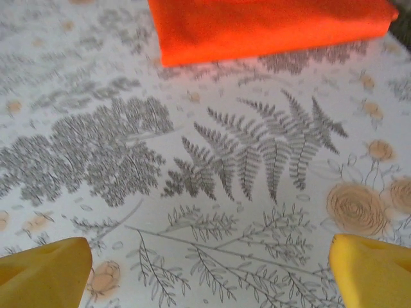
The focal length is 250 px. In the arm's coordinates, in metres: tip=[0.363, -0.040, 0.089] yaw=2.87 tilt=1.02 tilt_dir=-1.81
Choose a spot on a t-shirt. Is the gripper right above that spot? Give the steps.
T-shirt: pixel (270, 26)
Where the gripper would land: (215, 277)
Error right in the image ≈ 0.059 m
Error up in the image ≈ 0.210 m
Image right, in the arm's axes = (cos(yaw), sin(yaw)) = (cos(2.87), sin(2.87)) = (-0.963, 0.268)
Image up, in the arm's axes = (-sin(yaw), cos(yaw)) = (-0.268, -0.963)
Move = error right × image right + error up × image up = 0.059 × (-0.963, 0.268) + 0.210 × (-0.268, -0.963) = (-0.113, -0.186) m
Target = tip + move = (0.363, -0.040) + (-0.113, -0.186) = (0.250, -0.226) m
Length of the move = √((-0.113)² + (-0.186)²) = 0.218 m
Lined up (within 0.02 m)? 0.218 ≥ 0.02, so no
